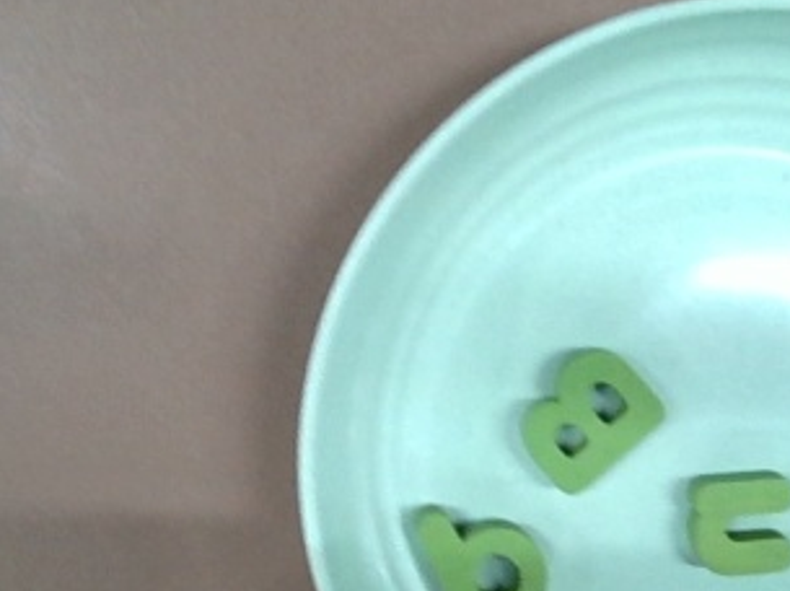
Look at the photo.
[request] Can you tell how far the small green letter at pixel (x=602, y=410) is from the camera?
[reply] 23.5 cm.
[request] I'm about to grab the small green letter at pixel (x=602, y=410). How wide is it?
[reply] 2.9 cm.
